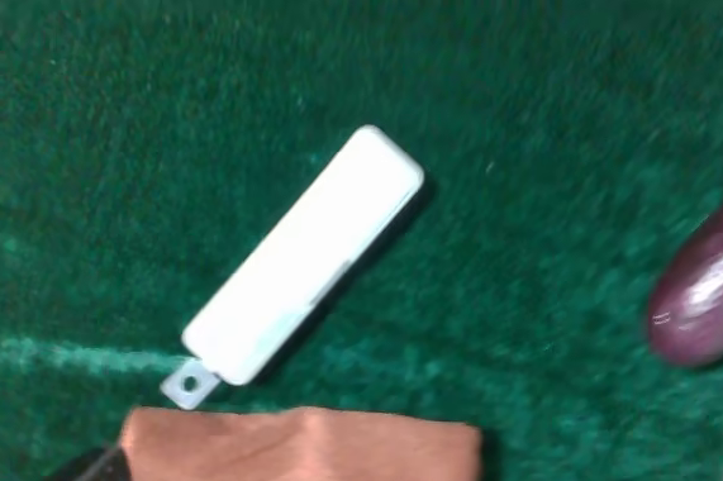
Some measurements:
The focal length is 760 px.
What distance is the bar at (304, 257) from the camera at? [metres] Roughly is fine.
About 0.33 metres from the camera.
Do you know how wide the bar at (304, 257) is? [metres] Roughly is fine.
Best guess: 0.04 metres.
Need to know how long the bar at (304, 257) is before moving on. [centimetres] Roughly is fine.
Roughly 15 centimetres.
